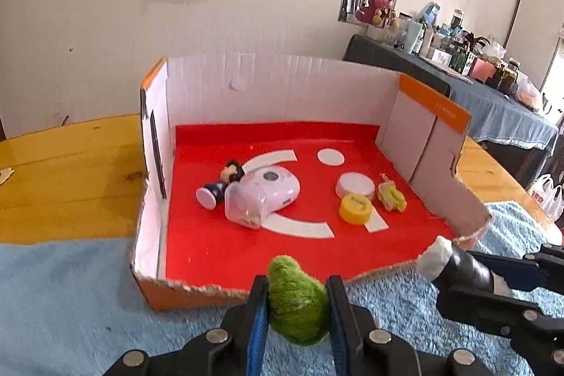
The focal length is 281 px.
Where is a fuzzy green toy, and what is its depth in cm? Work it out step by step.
Position in the image: (297, 306)
Endpoints: (268, 301), (329, 299)
Size in pixels = sqrt((329 - 268)**2 + (301 - 299)**2) = 61 px
True size ~ 2.3 cm
Distance = focal length * true size / size in pixels = 281 * 2.3 / 61 = 10.6 cm
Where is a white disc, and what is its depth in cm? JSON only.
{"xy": [356, 186], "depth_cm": 27.6}
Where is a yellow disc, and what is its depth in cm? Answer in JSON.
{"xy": [356, 210], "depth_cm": 24.5}
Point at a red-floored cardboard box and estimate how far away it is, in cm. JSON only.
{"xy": [214, 256], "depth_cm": 20.0}
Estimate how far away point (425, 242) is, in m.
0.236
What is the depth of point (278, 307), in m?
0.101
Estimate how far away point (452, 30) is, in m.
1.086
